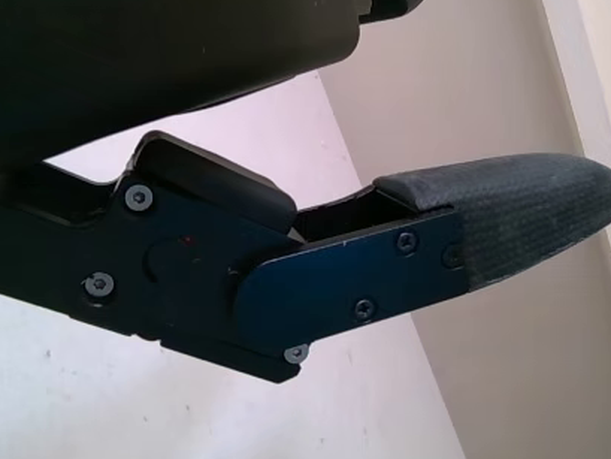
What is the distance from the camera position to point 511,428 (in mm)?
696

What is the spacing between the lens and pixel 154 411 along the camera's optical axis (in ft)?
0.932

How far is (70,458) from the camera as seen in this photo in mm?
238

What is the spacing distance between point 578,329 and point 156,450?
499 millimetres

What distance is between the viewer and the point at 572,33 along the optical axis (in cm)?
50.5

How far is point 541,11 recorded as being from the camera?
50.8 centimetres

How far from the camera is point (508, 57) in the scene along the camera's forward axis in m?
0.535

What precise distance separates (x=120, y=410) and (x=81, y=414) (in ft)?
0.072

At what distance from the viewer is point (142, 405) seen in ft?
0.913

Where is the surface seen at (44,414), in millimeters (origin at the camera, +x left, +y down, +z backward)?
(101, 71, -232)

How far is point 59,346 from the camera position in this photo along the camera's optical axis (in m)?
0.246

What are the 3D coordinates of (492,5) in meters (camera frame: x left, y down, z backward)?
(-0.171, -0.205, -0.519)

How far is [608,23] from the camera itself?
0.514m

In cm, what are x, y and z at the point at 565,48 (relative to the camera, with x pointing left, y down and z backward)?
(-23.3, -16.2, -51.0)
